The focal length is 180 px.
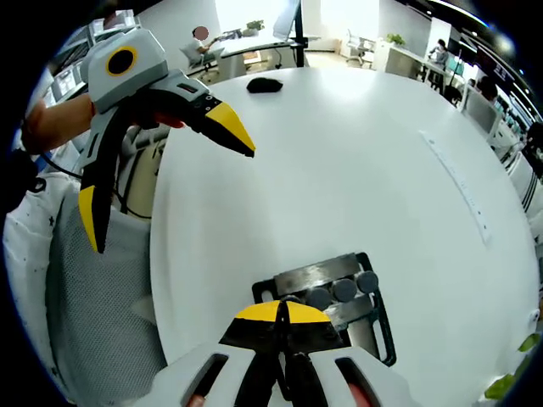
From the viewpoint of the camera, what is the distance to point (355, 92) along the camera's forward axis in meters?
0.383

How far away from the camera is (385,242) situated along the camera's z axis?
0.663 feet

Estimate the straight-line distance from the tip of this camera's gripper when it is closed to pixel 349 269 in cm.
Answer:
6.6

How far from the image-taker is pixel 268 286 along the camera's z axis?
18.7 cm

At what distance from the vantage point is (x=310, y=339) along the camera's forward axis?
0.209 feet

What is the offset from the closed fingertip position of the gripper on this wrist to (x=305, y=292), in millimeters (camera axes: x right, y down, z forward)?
(18, 3, 18)

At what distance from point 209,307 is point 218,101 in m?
0.214

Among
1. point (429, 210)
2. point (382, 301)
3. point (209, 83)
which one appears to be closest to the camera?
point (382, 301)

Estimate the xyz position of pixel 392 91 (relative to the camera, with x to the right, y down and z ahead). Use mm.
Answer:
(380, -420, 405)

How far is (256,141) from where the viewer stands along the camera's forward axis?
297 mm

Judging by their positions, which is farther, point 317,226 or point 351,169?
point 351,169

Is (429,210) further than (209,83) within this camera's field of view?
No

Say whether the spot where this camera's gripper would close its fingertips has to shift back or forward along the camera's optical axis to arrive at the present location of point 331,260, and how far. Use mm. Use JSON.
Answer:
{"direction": "forward", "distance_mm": 31}

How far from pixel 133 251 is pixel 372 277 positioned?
31.1cm

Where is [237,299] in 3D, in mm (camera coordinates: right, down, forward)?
(-47, 94, 185)

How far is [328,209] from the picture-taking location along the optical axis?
0.228m

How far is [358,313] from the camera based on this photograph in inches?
5.19

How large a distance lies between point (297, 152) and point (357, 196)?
11.8 cm

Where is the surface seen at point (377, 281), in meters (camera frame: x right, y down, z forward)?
(0.080, 0.053, 0.124)

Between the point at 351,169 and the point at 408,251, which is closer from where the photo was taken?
the point at 408,251

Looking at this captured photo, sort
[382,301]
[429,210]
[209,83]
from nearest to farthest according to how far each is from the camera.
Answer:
1. [382,301]
2. [429,210]
3. [209,83]

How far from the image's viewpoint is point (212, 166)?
0.278 metres

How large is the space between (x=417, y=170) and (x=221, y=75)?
269.5cm

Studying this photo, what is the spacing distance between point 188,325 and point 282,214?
0.613ft

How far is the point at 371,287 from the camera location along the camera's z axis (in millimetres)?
123

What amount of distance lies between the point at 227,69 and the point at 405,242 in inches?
102.05

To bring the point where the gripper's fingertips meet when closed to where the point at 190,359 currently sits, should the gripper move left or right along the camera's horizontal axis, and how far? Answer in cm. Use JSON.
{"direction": "left", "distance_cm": 3.6}
